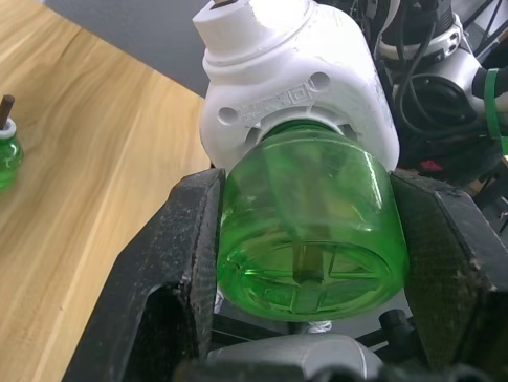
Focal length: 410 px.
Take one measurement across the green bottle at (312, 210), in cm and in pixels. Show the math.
Real size ≈ 4.6 cm
Edges: (312, 129), (312, 320)
Apparent size = 320 - 129 = 191 px
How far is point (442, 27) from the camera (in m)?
0.307
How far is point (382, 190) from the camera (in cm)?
9.1
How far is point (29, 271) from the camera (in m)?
0.222
